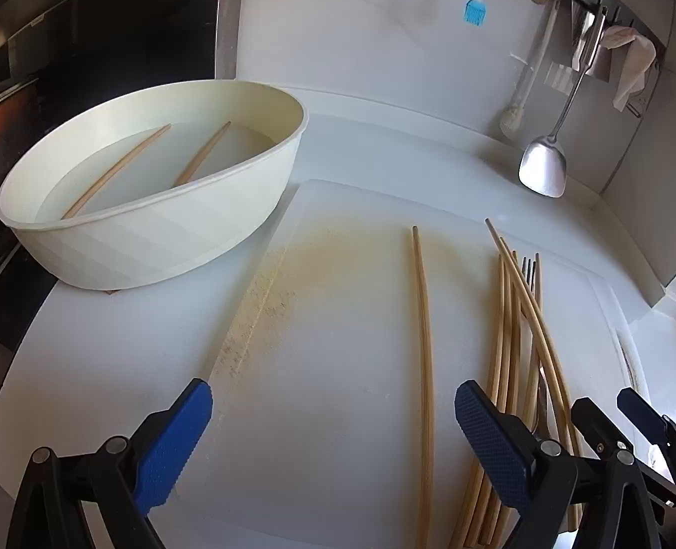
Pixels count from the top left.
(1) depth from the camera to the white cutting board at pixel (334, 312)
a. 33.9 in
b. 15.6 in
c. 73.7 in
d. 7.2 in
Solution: d.
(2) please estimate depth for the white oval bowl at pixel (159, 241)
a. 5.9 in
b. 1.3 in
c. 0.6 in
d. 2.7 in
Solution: a.
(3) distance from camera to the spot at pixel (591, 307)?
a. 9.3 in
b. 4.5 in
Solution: a.
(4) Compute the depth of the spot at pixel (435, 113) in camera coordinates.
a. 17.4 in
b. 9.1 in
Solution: a.
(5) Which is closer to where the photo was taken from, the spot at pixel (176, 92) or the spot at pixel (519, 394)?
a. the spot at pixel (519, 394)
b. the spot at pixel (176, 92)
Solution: a.
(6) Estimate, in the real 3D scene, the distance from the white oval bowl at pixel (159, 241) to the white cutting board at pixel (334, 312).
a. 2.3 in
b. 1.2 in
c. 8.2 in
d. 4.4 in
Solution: d.
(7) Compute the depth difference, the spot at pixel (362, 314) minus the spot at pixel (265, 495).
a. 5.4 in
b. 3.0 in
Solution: b.
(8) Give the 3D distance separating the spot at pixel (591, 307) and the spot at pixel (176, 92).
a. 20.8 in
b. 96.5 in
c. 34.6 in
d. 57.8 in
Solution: a.
